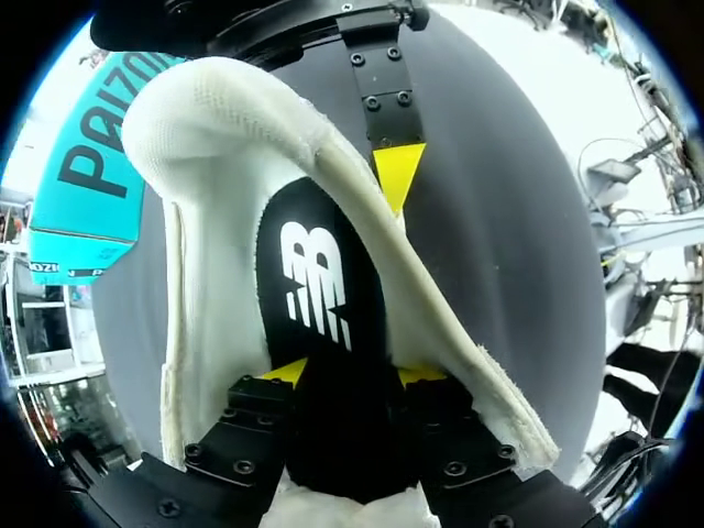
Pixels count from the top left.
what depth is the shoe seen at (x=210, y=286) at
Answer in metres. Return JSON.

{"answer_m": 0.12}

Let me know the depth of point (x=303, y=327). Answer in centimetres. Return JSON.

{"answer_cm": 12}

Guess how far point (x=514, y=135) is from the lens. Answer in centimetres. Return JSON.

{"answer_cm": 12}

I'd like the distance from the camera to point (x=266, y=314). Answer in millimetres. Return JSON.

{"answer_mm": 119}

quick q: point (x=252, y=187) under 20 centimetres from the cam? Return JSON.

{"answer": true}

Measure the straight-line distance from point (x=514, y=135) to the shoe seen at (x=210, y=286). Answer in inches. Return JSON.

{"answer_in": 9}

